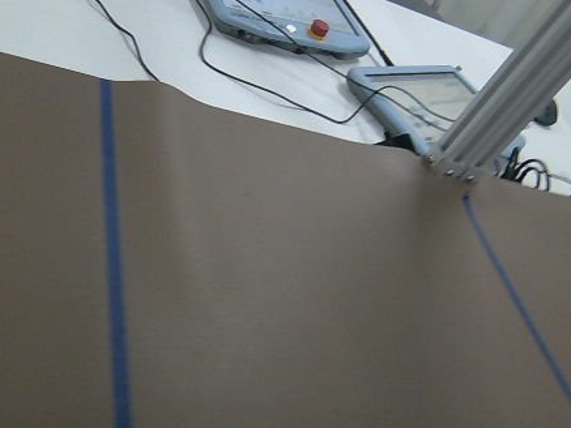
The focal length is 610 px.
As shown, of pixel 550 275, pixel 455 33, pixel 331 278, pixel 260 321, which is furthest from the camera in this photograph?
pixel 455 33

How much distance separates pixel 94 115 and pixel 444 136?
0.378m

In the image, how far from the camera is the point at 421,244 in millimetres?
593

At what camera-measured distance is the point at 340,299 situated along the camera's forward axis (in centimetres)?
49.1

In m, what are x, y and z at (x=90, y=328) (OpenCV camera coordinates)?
(-0.121, 0.071, 0.373)

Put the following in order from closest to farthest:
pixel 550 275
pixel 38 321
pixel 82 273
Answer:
pixel 38 321, pixel 82 273, pixel 550 275

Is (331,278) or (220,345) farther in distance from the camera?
(331,278)

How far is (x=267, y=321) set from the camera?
44.0 centimetres

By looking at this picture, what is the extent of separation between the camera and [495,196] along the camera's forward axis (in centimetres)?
72.9

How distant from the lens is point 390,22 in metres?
1.255

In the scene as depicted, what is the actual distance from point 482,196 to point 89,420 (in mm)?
527

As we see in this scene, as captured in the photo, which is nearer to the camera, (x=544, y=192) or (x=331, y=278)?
(x=331, y=278)

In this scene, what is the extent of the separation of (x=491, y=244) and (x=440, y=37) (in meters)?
0.811

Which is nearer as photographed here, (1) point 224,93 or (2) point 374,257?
(2) point 374,257

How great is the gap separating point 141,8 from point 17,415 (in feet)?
2.225

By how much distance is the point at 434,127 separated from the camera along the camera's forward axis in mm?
956

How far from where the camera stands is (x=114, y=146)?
492 millimetres

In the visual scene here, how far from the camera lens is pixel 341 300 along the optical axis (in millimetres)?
490

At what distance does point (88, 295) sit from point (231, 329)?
100 mm

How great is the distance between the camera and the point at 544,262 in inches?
26.61

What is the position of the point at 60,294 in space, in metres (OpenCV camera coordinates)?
(-0.142, 0.051, 0.379)

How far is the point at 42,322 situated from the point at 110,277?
2.28 inches

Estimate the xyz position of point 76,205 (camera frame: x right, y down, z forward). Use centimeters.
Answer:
(-15.0, -0.6, 43.3)
